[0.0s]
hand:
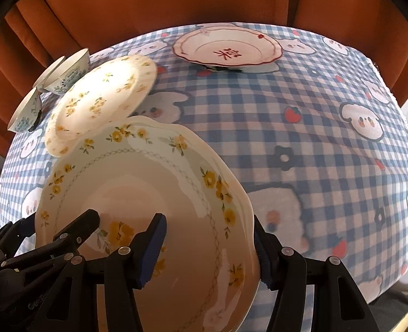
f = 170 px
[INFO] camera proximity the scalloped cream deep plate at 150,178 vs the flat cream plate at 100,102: the scalloped cream deep plate
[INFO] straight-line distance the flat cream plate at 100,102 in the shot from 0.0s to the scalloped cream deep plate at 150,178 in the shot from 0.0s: 18.7 cm
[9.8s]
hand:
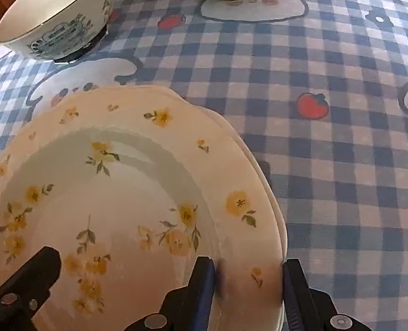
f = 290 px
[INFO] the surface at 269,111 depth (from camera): 18.9 cm
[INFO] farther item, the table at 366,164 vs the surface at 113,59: the surface at 113,59
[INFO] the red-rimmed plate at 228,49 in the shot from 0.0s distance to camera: 24.7 cm
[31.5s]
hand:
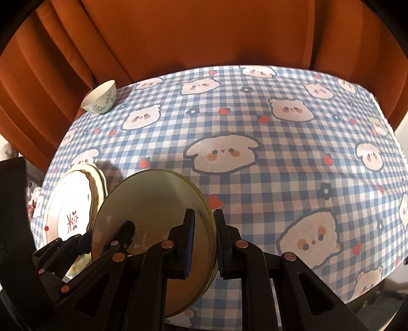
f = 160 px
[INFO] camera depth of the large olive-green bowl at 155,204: 13.8 cm
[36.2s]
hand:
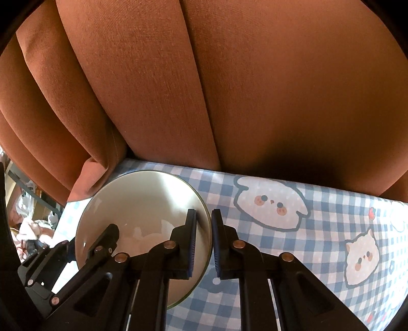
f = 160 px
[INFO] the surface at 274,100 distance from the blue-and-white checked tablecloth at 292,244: 15.4 cm
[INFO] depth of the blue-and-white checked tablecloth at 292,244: 14.7 cm
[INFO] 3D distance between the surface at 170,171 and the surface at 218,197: 7.7 cm
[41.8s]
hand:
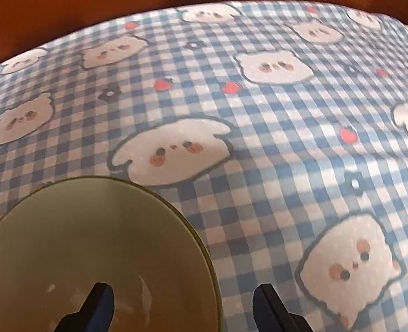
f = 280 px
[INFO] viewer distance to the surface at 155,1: 43.0 cm
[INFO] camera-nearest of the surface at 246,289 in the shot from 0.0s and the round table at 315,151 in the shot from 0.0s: the surface at 246,289 in the shot from 0.0s
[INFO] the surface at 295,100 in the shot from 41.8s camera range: 30.2 cm
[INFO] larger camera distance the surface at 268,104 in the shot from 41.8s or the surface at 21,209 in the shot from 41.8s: the surface at 268,104 in the shot from 41.8s
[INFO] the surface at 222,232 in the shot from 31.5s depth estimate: 8.8 cm
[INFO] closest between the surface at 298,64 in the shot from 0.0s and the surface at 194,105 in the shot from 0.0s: the surface at 194,105 in the shot from 0.0s
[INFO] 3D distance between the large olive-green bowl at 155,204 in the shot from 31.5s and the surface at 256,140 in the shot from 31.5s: 19.0 cm
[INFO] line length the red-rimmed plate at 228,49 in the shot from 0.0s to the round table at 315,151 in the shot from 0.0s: 22.3 cm
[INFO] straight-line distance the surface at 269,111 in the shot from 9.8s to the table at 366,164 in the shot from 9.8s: 7.4 cm
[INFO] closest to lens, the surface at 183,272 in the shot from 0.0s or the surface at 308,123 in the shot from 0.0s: the surface at 183,272 in the shot from 0.0s
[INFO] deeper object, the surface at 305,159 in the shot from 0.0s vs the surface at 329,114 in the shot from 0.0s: the surface at 329,114 in the shot from 0.0s
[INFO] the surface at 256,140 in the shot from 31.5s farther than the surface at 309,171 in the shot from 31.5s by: 4.2 cm
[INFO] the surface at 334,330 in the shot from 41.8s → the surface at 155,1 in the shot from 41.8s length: 52.8 cm
